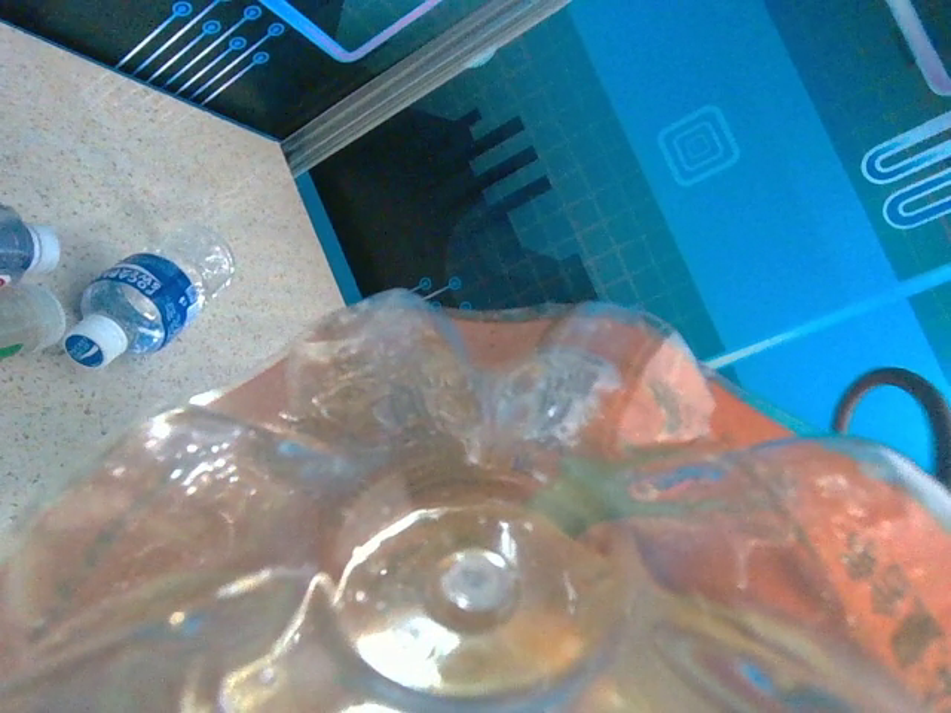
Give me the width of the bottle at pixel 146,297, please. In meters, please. About 0.064 m, judging by the image.
